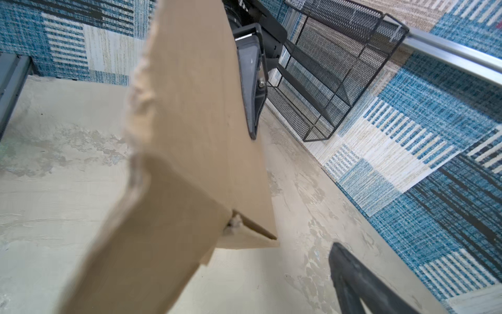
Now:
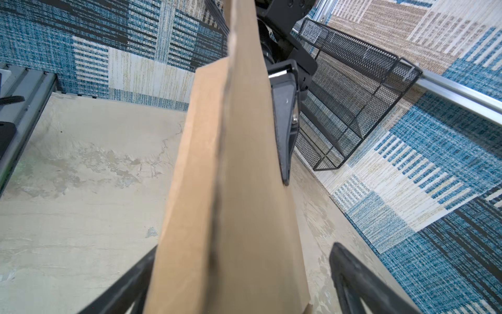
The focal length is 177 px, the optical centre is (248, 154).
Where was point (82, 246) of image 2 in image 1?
[73, 219]
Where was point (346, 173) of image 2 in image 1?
[337, 143]
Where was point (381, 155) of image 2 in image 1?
[370, 122]
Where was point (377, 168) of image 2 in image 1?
[366, 135]
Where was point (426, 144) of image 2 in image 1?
[412, 106]
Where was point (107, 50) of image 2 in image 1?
[82, 28]
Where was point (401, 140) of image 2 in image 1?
[389, 105]
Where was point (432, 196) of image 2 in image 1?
[418, 157]
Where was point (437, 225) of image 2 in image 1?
[422, 184]
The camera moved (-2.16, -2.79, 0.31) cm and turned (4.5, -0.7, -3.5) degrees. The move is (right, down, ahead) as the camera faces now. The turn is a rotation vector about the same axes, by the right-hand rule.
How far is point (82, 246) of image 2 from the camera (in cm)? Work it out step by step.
Match in image 1: (73, 219)
Lens distortion: small, but non-square pixels can throw off triangulation
Depth ≈ 24.1 cm
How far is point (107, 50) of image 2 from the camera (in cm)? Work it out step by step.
Match in image 1: (82, 28)
Lens distortion: small, but non-square pixels can throw off triangulation
Depth ≈ 47.7 cm
